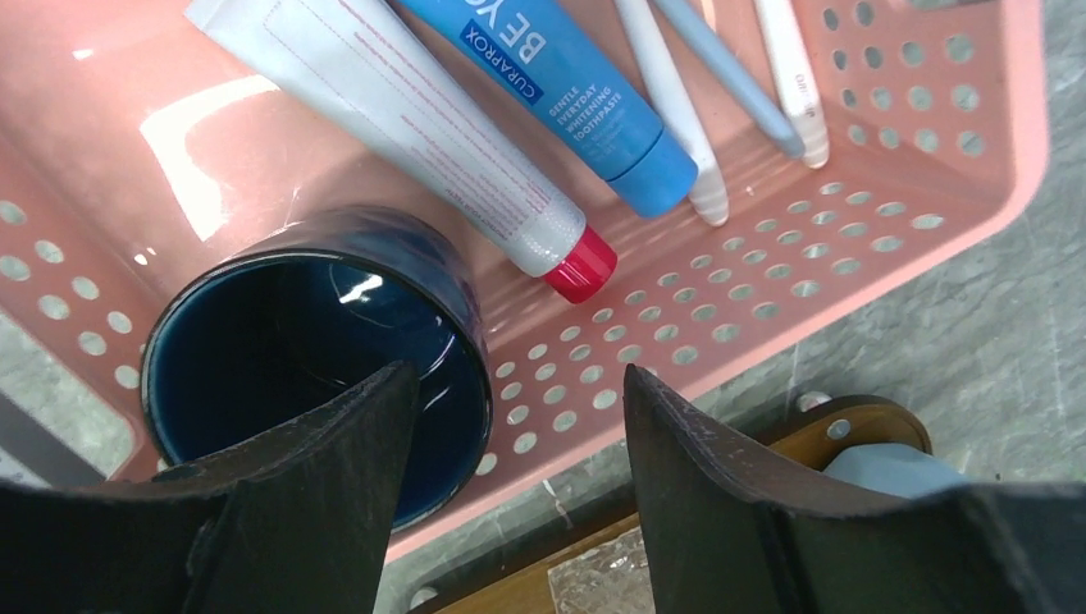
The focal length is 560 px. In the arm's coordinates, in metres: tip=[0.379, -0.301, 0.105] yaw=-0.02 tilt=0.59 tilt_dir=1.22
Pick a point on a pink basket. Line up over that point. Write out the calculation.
Pink basket: pixel (168, 159)
Where the gripper would land: (484, 284)
Error right in the image ≈ -0.110 m
Error up in the image ≈ 0.052 m
Image right, in the arm's axes = (cos(yaw), sin(yaw)) = (cos(-0.02), sin(-0.02)) = (1.000, -0.020)
Image up, in the arm's axes = (-sin(yaw), cos(yaw)) = (0.020, 1.000)
Move = error right × image right + error up × image up = -0.110 × (1.000, -0.020) + 0.052 × (0.020, 1.000) = (-0.109, 0.054) m
Target = tip + move = (0.379, -0.301) + (-0.109, 0.054) = (0.270, -0.247) m
Length of the move = √((-0.109)² + 0.054²) = 0.122 m
Lined up before moving (within 0.02 m)? 0.122 ≥ 0.02, so no
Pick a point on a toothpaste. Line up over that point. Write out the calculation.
Toothpaste: pixel (333, 47)
Where the gripper would land: (484, 284)
Error right in the image ≈ -0.048 m
Error up in the image ≈ 0.087 m
Image right, in the arm's axes = (cos(yaw), sin(yaw)) = (cos(-0.02), sin(-0.02)) = (1.000, -0.020)
Image up, in the arm's axes = (-sin(yaw), cos(yaw)) = (0.020, 1.000)
Move = error right × image right + error up × image up = -0.048 × (1.000, -0.020) + 0.087 × (0.020, 1.000) = (-0.046, 0.088) m
Target = tip + move = (0.379, -0.301) + (-0.046, 0.088) = (0.333, -0.213) m
Length of the move = √((-0.046)² + 0.088²) = 0.099 m
Lined up before moving (within 0.02 m)? 0.099 ≥ 0.02, so no
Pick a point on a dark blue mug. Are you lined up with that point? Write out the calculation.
Dark blue mug: pixel (341, 299)
Where the gripper would land: (484, 284)
Error right in the image ≈ -0.057 m
Error up in the image ≈ -0.002 m
Image right, in the arm's axes = (cos(yaw), sin(yaw)) = (cos(-0.02), sin(-0.02)) = (1.000, -0.020)
Image up, in the arm's axes = (-sin(yaw), cos(yaw)) = (0.020, 1.000)
Move = error right × image right + error up × image up = -0.057 × (1.000, -0.020) + (-0.002) × (0.020, 1.000) = (-0.057, -0.001) m
Target = tip + move = (0.379, -0.301) + (-0.057, -0.001) = (0.322, -0.302) m
Length of the move = √((-0.057)² + (-0.001)²) = 0.057 m
Lined up (within 0.02 m)? 0.057 ≥ 0.02, so no
